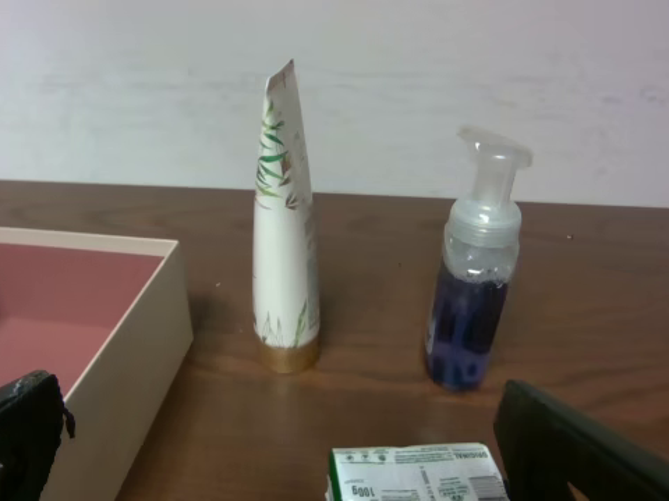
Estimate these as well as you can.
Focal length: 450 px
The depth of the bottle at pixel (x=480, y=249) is 26.4cm.
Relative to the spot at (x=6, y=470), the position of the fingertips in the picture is higher.
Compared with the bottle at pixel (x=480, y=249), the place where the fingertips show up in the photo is lower.
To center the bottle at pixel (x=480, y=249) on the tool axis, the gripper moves 12.0cm right and 3.9cm down.
